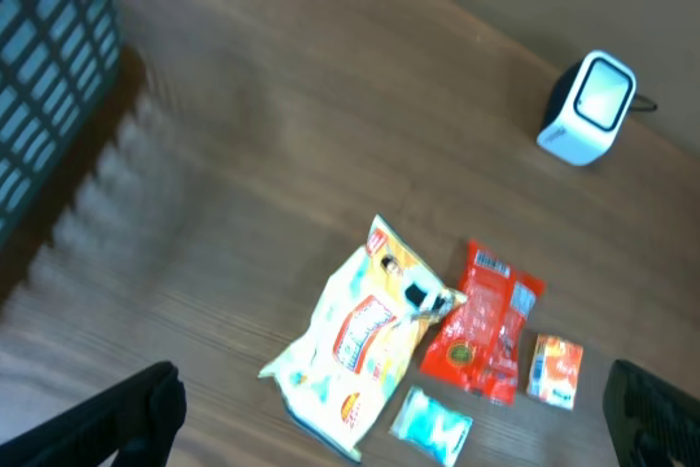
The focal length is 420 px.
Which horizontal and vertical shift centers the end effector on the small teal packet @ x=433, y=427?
Right: 3.9 cm / down: 28.7 cm
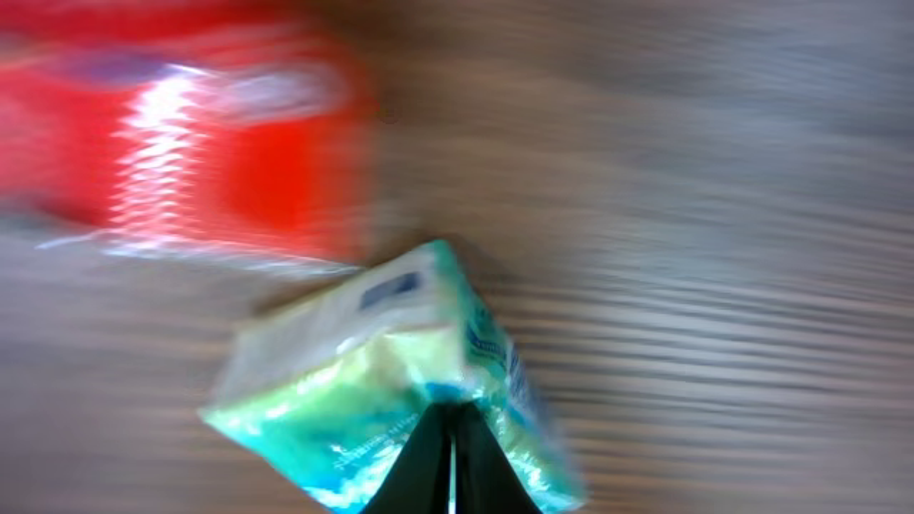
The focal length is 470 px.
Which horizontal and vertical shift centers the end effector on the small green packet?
Left: 1.1 cm / up: 1.9 cm
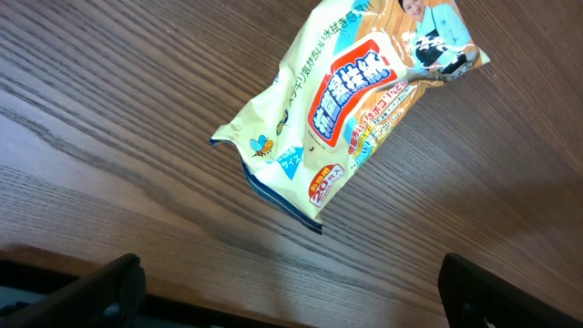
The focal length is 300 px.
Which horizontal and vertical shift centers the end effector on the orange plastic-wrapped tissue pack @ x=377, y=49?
Right: 6.0 cm / up: 5.4 cm
